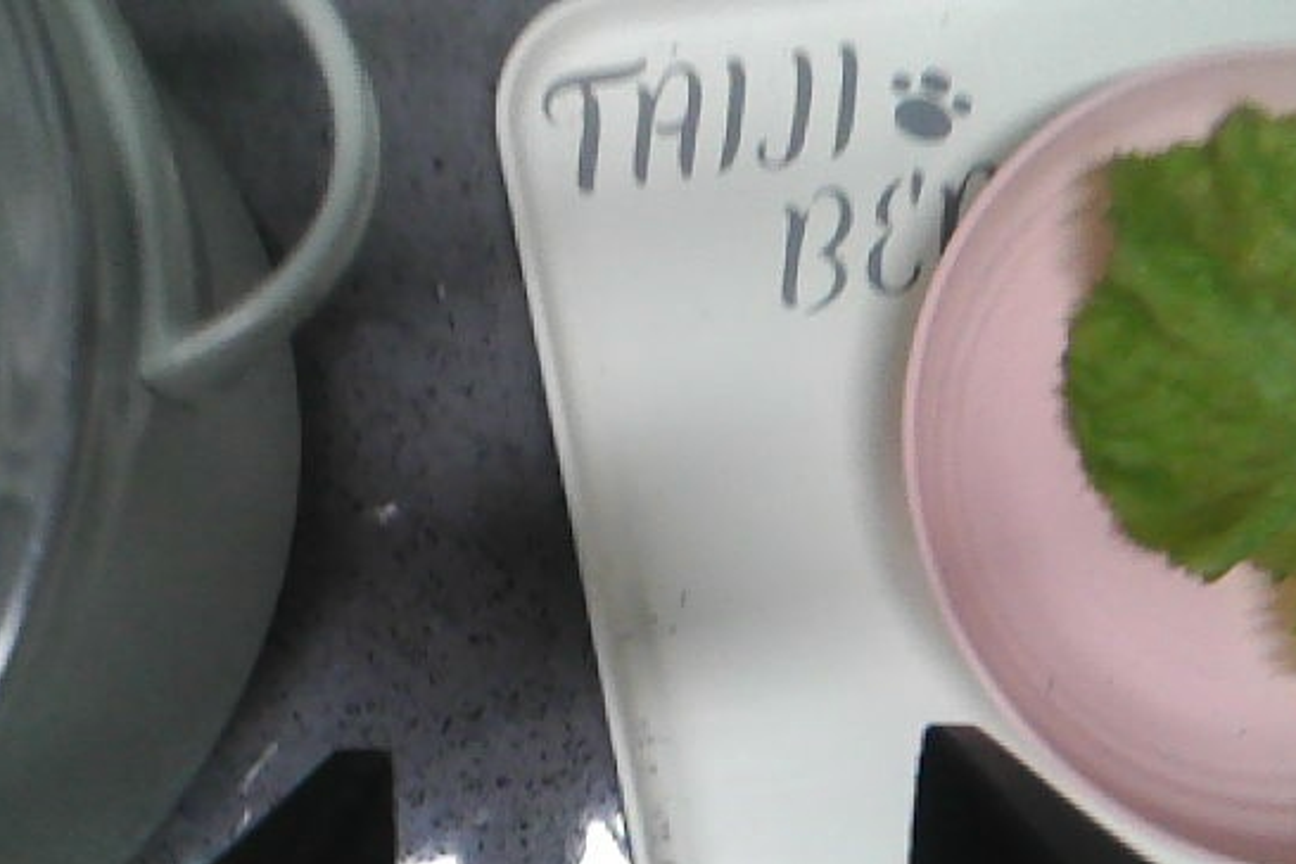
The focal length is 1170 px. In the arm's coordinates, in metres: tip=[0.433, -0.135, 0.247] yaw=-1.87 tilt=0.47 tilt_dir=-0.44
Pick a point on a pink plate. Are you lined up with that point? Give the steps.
Pink plate: at (1154, 677)
Going straight down, the gripper lands at: (582, 705)
Error right in the picture ≈ 0.140 m
Error up in the picture ≈ 0.009 m
Picture right, in the arm's axes = (cos(yaw), sin(yaw)) = (cos(-1.87), sin(-1.87)) = (-0.295, -0.956)
Picture up, in the arm's axes = (-sin(yaw), cos(yaw)) = (0.956, -0.295)
Move = error right * picture right + error up * picture up = 0.140 * (-0.295, -0.956) + 0.009 * (0.956, -0.295) = (-0.033, -0.136) m
New position = tip + move = (0.433, -0.135) + (-0.033, -0.136) = (0.400, -0.271) m
Length of the move = sqrt((-0.033)^2 + (-0.136)^2) = 0.140 m
Lined up (within 0.02 m)? 0.140 >= 0.02, so no
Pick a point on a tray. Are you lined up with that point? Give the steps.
Tray: at (741, 179)
Going straight down, the gripper lands at: (582, 705)
Error right in the picture ≈ 0.037 m
Error up in the picture ≈ 0.128 m
Picture right, in the arm's axes = (cos(yaw), sin(yaw)) = (cos(-1.87), sin(-1.87)) = (-0.295, -0.956)
Picture up, in the arm's axes = (-sin(yaw), cos(yaw)) = (0.956, -0.295)
Move = error right * picture right + error up * picture up = 0.037 * (-0.295, -0.956) + 0.128 * (0.956, -0.295) = (0.111, -0.073) m
New position = tip + move = (0.433, -0.135) + (0.111, -0.073) = (0.544, -0.208) m
Length of the move = sqrt(0.111^2 + (-0.073)^2) = 0.133 m
Lined up (within 0.02 m)? 0.133 >= 0.02, so no
